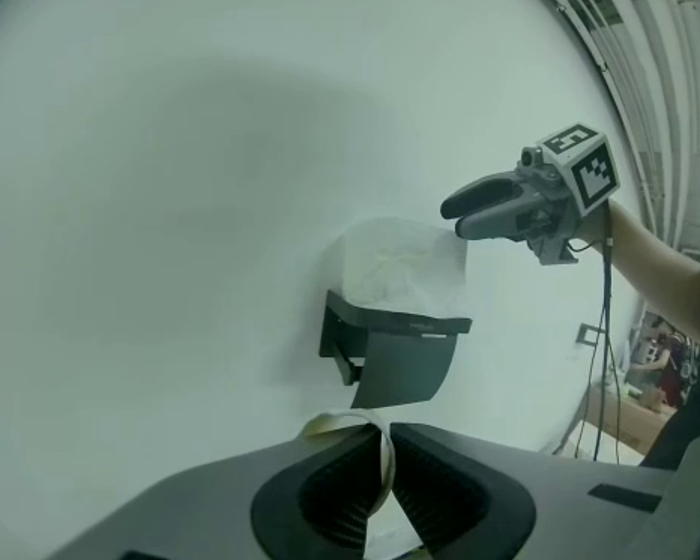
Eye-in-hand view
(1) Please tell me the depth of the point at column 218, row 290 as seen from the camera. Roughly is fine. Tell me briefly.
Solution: I'd say 26 centimeters.
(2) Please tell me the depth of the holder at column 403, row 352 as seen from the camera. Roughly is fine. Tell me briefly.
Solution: I'd say 25 centimeters.
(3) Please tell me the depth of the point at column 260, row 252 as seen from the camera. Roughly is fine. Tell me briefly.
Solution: I'd say 27 centimeters.
